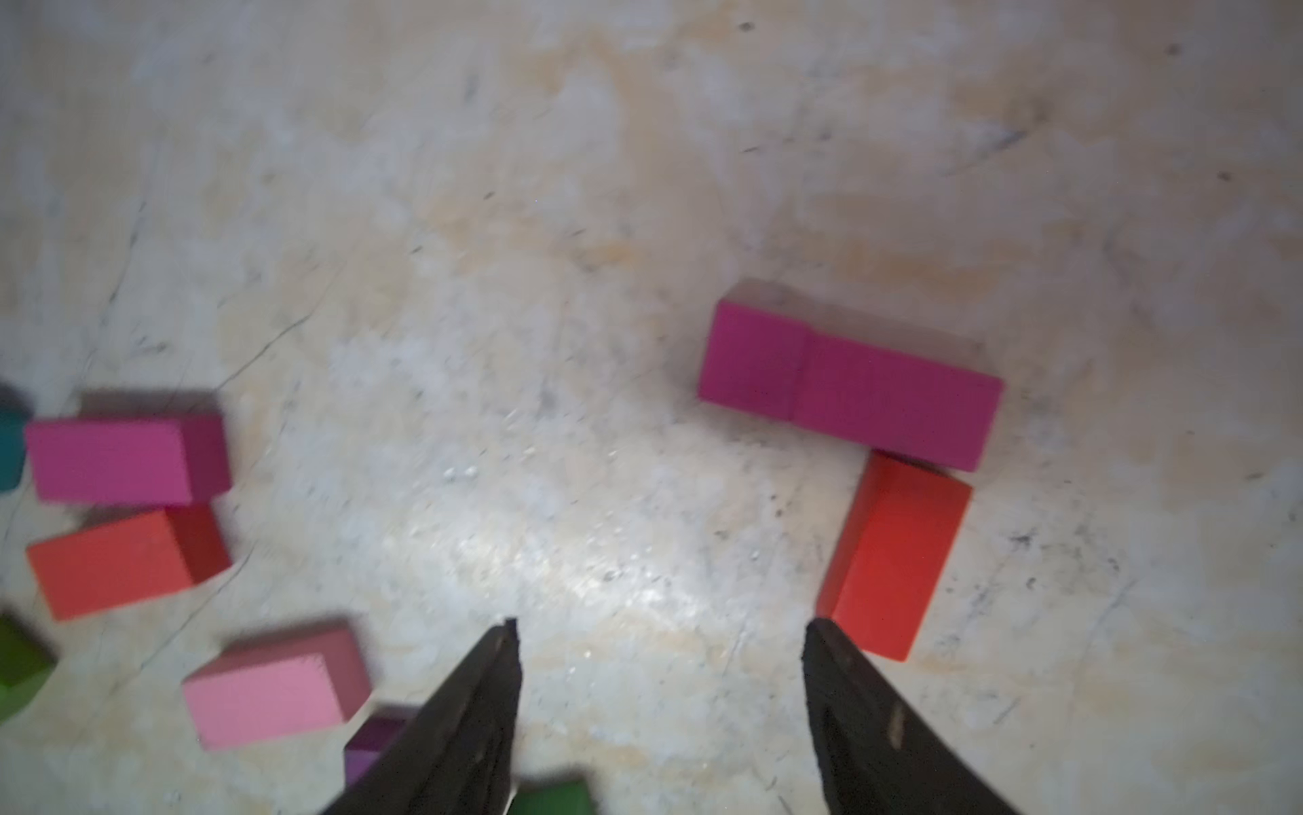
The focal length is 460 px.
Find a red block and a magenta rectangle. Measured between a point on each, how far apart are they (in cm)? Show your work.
Red block: at (138, 558), depth ≈ 16.8 cm
Magenta rectangle: at (133, 462), depth ≈ 16.4 cm
Difference in the image plane ≈ 3.4 cm
Depth difference = 16.8 - 16.4 = 0.4 cm
Distance = √(difference in the image plane² + depth difference²) = √(3.4² + 0.4²) = 3.4 cm
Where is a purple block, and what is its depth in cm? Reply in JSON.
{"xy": [360, 745], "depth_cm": 17.6}
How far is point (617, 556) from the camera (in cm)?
17.1
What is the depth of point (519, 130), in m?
0.156
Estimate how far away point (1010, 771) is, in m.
0.172
